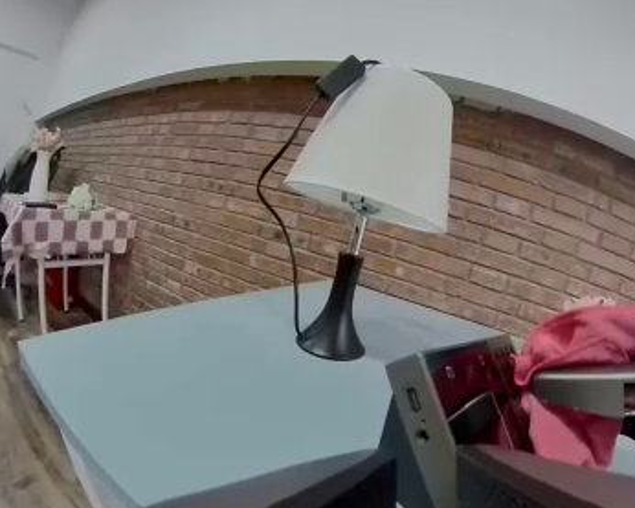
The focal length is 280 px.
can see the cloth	yes
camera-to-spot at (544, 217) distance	65.2 centimetres
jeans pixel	not in this picture
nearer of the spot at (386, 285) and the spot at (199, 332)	the spot at (199, 332)
